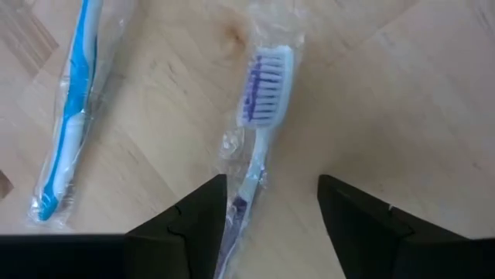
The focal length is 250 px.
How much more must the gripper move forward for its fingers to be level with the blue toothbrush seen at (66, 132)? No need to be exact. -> 6 millimetres
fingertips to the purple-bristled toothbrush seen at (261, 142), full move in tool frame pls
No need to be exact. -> 6 millimetres left; 23 millimetres up; 9 millimetres back
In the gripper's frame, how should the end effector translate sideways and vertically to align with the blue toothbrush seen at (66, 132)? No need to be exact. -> 90 millimetres left; 21 millimetres up
